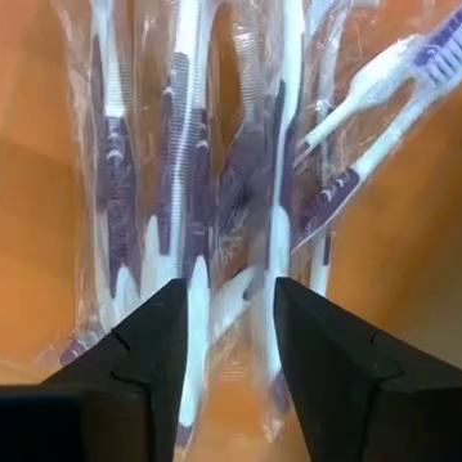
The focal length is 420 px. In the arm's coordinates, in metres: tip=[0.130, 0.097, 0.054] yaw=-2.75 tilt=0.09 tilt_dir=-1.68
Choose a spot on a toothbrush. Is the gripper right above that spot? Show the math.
Toothbrush: pixel (178, 233)
Where the gripper would land: (225, 252)
Gap right in the image ≈ -0.016 m
Gap up in the image ≈ 0.012 m
Image right, in the arm's axes = (cos(yaw), sin(yaw)) = (cos(-2.75), sin(-2.75)) = (-0.924, -0.382)
Image up, in the arm's axes = (-sin(yaw), cos(yaw)) = (0.382, -0.924)
Move = gap right × image right + gap up × image up = -0.016 × (-0.924, -0.382) + 0.012 × (0.382, -0.924) = (0.019, -0.005) m
Goal = tip + move = (0.130, 0.097) + (0.019, -0.005) = (0.149, 0.092) m
Distance to move = √(0.019² + (-0.005)²) = 0.01965 m
Lined up (within 0.02 m)? 0.01965 < 0.02, so yes
